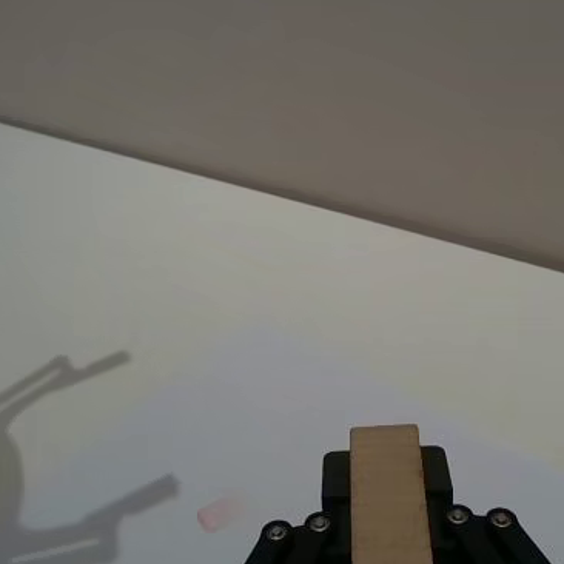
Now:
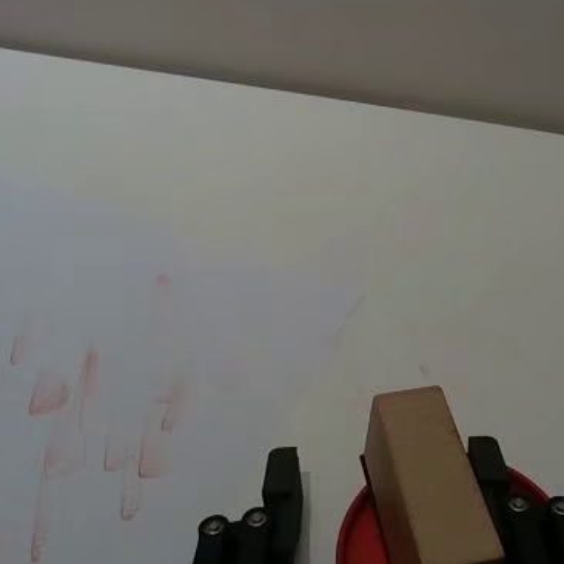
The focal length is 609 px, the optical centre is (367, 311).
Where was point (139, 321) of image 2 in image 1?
out of view
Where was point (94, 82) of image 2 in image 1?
[462, 271]
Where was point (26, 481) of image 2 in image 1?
out of view
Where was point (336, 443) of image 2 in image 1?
out of view
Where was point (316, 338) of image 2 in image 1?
out of view
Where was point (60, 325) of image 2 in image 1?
out of view
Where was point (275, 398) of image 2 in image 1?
out of view
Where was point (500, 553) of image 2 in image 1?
on the gripper
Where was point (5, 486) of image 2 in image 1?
out of view
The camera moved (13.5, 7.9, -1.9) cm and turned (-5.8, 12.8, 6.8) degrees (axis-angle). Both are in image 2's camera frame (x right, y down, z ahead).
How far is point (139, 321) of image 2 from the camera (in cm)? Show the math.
In image 1: out of view, so can't triangulate
Estimated depth ~ 23.7 cm
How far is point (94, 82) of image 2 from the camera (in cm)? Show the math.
In image 1: (462, 271)
Lens distortion: small
Corrected for the turn = (462, 271) rotated by (5.8, -12.8, -6.8) degrees = (317, 206)
Parallax in x = 317 - 94 = 223 px
Pixels from centre = 317 - 367 = -50 px
Depth = (focal length * move right - pixels from centre * move ahead) / parallax = (609 * 13.5 - (-50) * (-1.9)) / 223 = (8221.5 - 95) / 223 = 8126.5 / 223 = 36.4 cm
